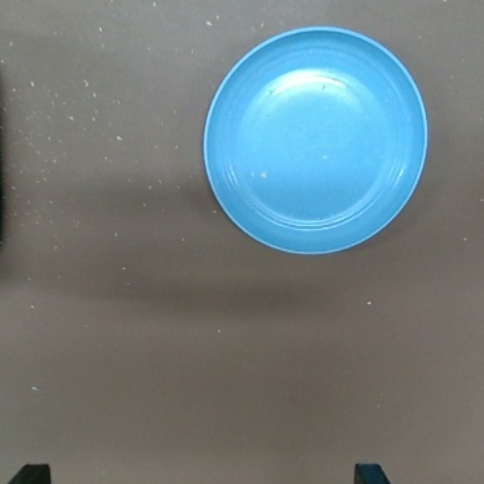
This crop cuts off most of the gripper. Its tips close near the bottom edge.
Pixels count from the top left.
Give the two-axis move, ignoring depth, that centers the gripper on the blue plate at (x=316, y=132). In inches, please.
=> 3.2 inches right, 6.7 inches up
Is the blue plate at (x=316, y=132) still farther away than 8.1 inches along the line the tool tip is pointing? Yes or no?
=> Yes
